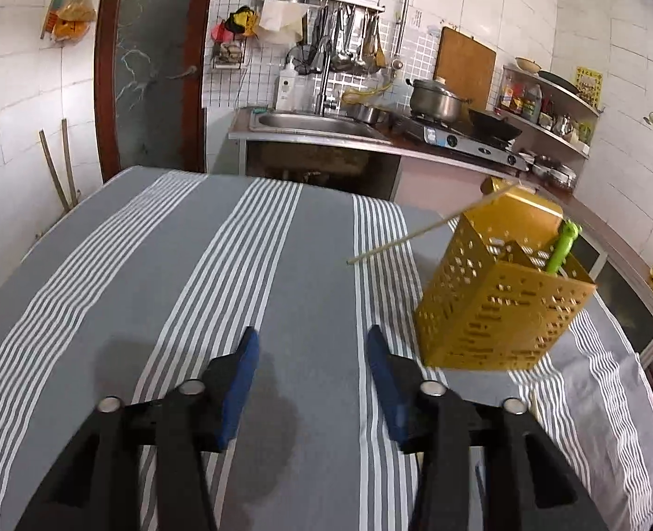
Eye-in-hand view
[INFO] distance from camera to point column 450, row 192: 119.6 centimeters
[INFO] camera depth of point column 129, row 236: 31.2 centimeters
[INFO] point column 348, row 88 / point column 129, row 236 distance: 132.3 centimeters
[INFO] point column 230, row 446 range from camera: 16.6 centimeters
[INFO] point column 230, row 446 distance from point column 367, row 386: 12.1 centimeters
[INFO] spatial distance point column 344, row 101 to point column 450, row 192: 67.7 centimeters
